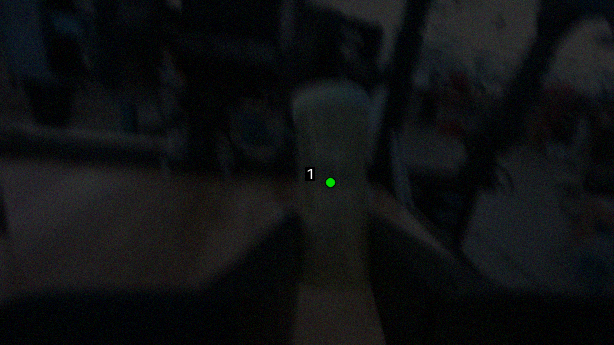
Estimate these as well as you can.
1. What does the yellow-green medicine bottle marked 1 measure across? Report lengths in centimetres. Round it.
The yellow-green medicine bottle marked 1 is roughly 2 centimetres across.
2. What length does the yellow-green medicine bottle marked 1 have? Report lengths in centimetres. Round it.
The length of the yellow-green medicine bottle marked 1 is about 6 centimetres.
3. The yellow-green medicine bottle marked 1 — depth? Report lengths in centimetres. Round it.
From the viewpoint of this photo, the yellow-green medicine bottle marked 1 is 9 centimetres away.
